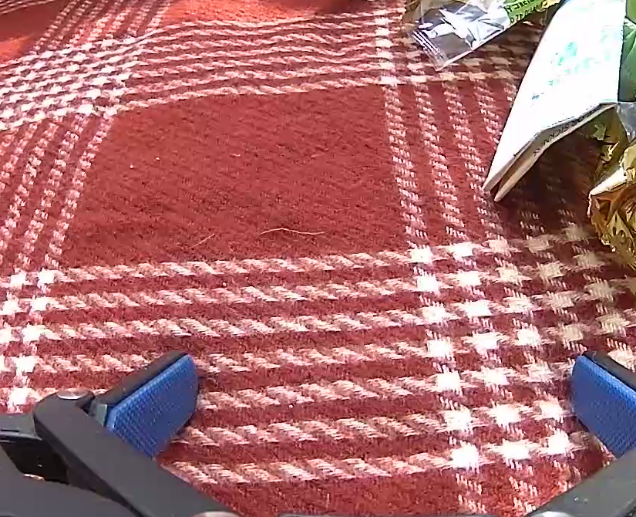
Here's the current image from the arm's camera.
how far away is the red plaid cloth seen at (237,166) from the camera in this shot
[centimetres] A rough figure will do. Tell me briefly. 21 centimetres from the camera.
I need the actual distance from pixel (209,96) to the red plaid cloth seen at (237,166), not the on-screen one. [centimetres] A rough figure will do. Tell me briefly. Straight line: 5 centimetres.
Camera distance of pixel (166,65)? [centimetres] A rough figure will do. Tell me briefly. 26 centimetres, roughly.
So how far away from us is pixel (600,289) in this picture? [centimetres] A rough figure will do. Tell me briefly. Close to 16 centimetres.
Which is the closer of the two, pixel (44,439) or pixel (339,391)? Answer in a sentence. It's pixel (44,439).
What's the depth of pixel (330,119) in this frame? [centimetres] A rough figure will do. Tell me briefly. About 23 centimetres from the camera.
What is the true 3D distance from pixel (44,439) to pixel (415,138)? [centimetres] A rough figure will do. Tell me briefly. 17 centimetres or so.
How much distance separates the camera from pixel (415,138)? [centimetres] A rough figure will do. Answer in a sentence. It's roughly 21 centimetres from the lens.
